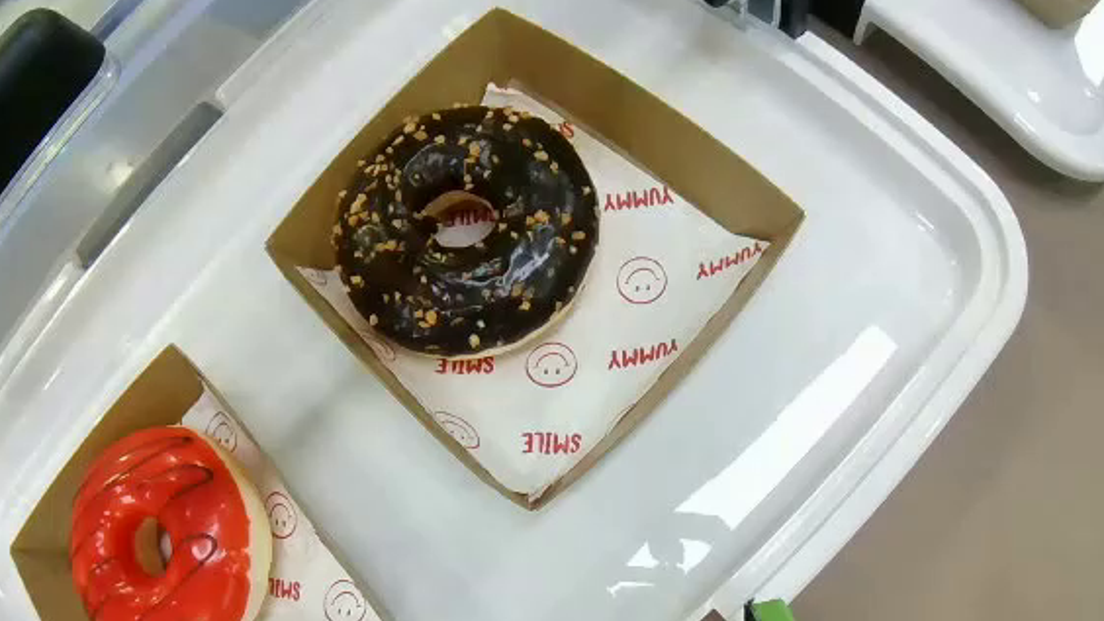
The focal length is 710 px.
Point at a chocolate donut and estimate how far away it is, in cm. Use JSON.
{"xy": [437, 298], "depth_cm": 23.0}
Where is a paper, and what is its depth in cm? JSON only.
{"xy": [529, 410], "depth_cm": 24.7}
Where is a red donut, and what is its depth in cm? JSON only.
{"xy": [169, 620], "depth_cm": 23.6}
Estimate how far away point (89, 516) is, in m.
0.244
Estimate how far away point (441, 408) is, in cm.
25.4
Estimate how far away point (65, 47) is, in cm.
7.1
